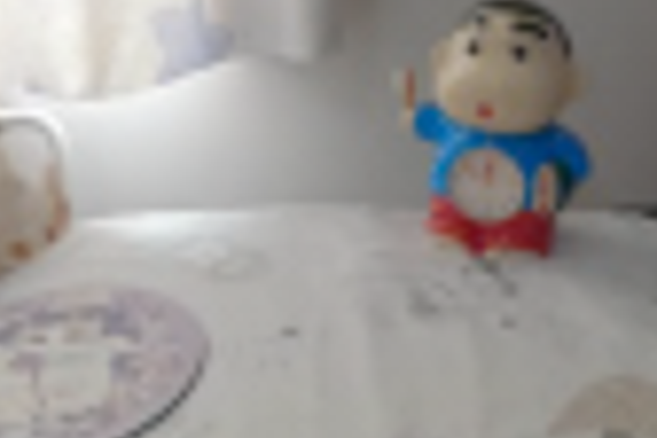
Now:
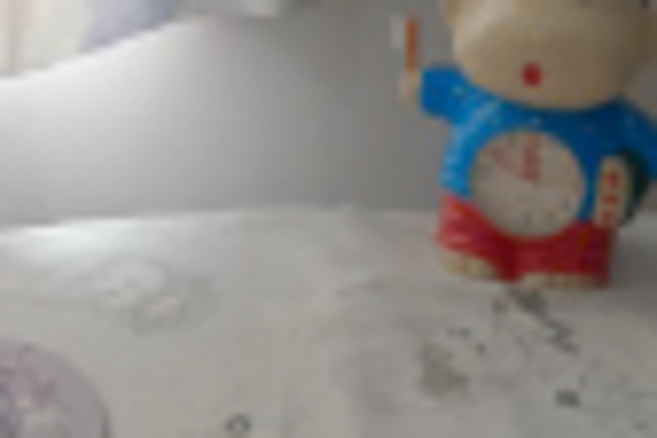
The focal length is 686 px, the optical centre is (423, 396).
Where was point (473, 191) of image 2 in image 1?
[450, 191]
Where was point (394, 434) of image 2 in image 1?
[391, 337]
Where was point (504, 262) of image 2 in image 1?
[472, 240]
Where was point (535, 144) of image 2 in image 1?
[491, 158]
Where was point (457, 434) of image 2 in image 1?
[431, 338]
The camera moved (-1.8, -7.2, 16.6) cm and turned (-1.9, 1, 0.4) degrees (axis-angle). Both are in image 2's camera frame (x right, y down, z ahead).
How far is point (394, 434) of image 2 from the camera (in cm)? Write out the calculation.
Match in image 1: (391, 337)
Lens distortion: small
Corrected for the turn = (391, 337) rotated by (1.9, -1, -0.4) degrees = (378, 314)
Disparity in y = 314 - 434 = -120 px
Pixels from centre = 314 - 396 = -82 px
Depth = (focal length * move down - pixels from centre * move ahead) / disparity = (686 * (-7.2) - (-82) * 16.6) / (-120) = (-4939.2 - (-1361.2)) / (-120) = -3578 / (-120) = 29.8 cm
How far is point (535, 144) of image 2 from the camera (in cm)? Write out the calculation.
Match in image 1: (491, 158)
Lens distortion: too large to triangulate
Depth by eye ≈ 35.6 cm
